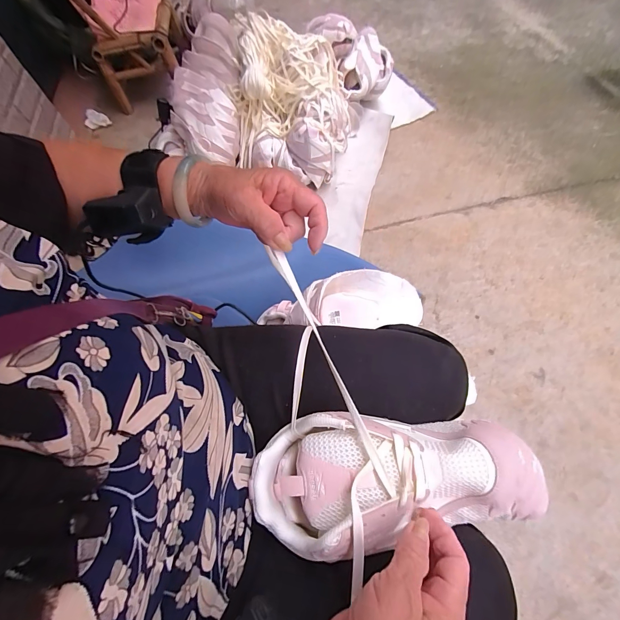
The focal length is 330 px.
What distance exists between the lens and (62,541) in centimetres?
15.9

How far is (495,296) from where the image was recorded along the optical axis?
86.0 centimetres

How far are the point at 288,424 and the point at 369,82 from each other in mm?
1211

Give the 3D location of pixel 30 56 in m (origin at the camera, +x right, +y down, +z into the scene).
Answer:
(-1.180, -1.072, 1.378)

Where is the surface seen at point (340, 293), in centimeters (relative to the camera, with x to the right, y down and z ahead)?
(5.5, -3.0, 58.2)

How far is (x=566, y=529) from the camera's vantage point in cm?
61.6

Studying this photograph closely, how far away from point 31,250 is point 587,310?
1079mm

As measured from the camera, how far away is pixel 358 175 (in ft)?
3.65

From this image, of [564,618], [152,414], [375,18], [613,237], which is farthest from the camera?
[375,18]

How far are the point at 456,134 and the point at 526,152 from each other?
241mm

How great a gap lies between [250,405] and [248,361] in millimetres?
49

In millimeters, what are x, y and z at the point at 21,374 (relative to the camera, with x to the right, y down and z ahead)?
(-153, 34, 174)

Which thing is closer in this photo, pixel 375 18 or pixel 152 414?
pixel 152 414

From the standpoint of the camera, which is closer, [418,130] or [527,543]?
[527,543]

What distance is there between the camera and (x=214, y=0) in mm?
1193

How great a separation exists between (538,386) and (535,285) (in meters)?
0.28

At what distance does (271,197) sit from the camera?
0.28 metres

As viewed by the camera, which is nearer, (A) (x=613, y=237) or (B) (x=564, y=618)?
(B) (x=564, y=618)

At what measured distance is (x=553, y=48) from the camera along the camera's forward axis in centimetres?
140.5

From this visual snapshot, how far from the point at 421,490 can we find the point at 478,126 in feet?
4.38

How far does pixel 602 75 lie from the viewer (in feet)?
4.32

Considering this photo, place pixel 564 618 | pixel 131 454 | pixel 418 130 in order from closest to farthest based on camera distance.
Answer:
pixel 131 454 → pixel 564 618 → pixel 418 130

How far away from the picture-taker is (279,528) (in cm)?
27.8
